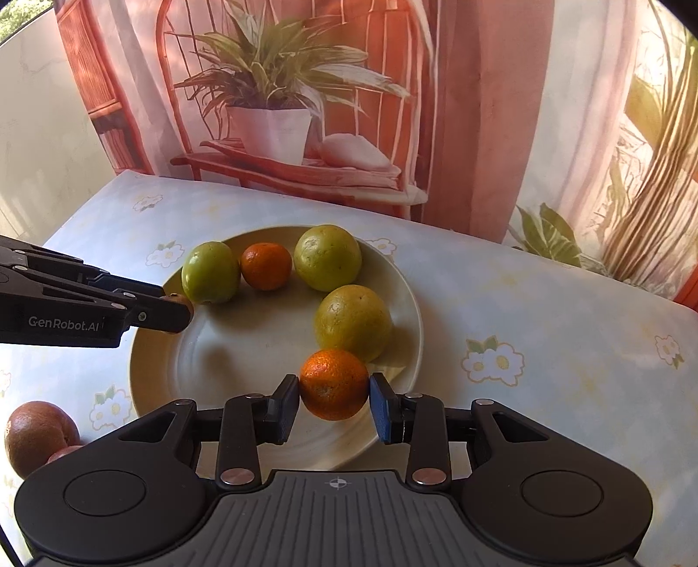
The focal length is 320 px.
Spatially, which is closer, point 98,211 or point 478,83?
point 478,83

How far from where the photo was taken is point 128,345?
0.233m

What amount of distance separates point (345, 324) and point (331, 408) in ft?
0.189

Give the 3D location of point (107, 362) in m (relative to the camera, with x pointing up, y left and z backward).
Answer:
(-0.046, 0.188, -0.224)

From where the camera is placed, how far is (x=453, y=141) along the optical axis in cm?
30.9

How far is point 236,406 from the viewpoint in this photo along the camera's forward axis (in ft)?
0.295

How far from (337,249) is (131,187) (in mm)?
410

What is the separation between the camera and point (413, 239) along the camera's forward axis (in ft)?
0.926

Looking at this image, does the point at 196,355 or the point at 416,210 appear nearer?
the point at 196,355

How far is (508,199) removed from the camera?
337 mm

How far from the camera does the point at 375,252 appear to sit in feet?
0.745

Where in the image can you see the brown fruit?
[179, 300]

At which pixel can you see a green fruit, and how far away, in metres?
[354, 323], 0.176 metres

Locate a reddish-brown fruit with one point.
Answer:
(37,436)

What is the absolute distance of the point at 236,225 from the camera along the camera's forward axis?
12.32 inches

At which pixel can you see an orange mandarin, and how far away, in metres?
[266,266], 0.229 metres

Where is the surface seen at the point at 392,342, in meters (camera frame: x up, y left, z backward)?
(-0.021, -0.036, -0.196)

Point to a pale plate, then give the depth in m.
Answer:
[244,345], 0.220 m

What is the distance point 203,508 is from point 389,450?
0.144 meters

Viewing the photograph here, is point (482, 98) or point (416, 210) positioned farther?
point (416, 210)

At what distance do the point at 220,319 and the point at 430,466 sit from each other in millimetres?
203

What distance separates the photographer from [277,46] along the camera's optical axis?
283mm
